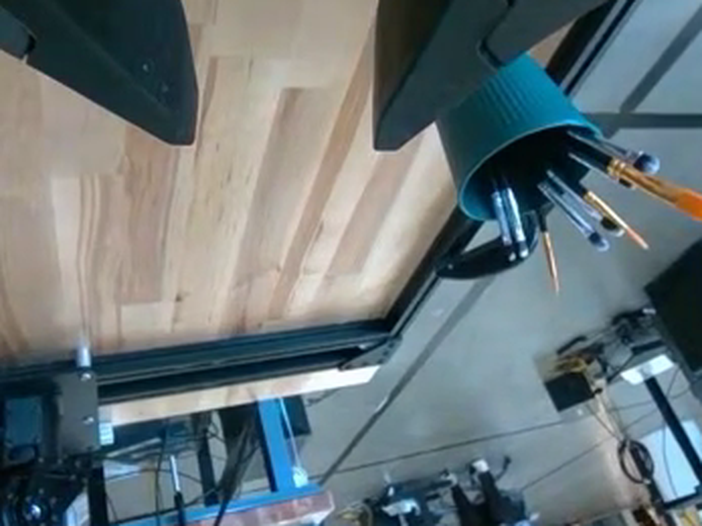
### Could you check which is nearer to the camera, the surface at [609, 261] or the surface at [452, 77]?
surface at [452, 77]

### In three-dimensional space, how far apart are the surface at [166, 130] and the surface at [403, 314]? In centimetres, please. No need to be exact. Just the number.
61

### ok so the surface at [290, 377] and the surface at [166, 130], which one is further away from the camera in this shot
surface at [290, 377]

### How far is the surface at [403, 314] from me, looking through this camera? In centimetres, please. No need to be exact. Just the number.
69

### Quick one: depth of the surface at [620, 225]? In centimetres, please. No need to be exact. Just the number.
36

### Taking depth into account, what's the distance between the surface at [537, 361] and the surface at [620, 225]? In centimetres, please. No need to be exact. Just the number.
384

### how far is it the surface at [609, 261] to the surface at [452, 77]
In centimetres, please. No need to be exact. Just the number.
320

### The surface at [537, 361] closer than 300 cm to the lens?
No

